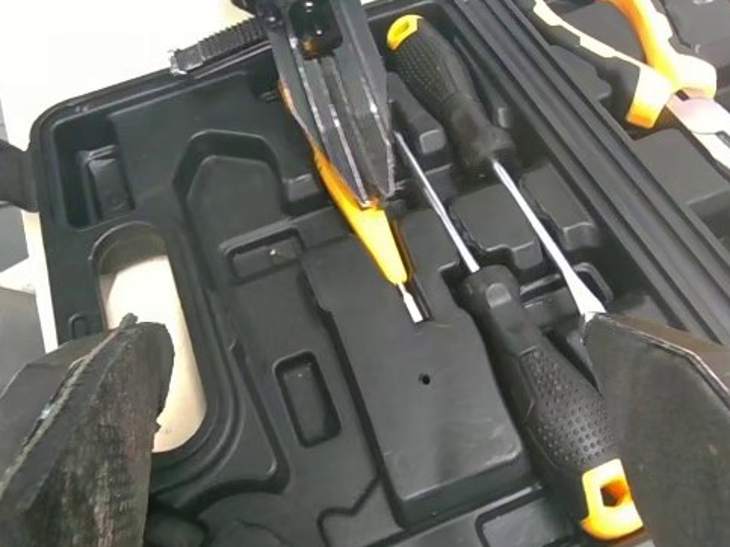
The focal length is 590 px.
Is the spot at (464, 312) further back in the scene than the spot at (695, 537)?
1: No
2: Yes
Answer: 2: Yes
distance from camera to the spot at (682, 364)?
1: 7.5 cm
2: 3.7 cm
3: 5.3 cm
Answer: 1: 7.5 cm
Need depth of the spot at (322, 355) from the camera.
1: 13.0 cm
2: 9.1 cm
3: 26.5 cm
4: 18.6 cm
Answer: 4: 18.6 cm
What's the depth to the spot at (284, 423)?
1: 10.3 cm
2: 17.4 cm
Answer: 2: 17.4 cm
